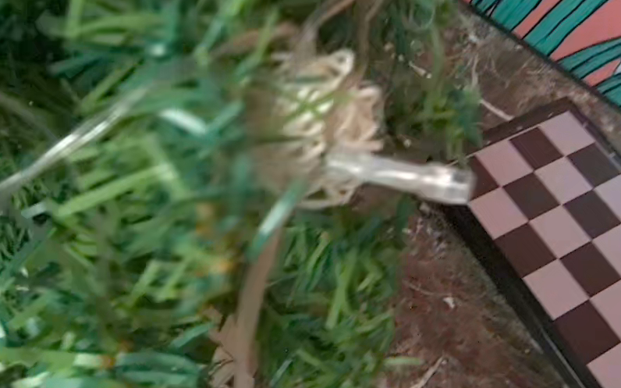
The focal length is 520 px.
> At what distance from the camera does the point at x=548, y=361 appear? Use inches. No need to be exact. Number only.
14
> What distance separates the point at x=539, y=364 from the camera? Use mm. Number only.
343
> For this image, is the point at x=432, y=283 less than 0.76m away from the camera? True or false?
True.
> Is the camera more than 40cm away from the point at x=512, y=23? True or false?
True.
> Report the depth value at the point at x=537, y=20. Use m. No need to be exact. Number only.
0.55
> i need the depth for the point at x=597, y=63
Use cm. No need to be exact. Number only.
52
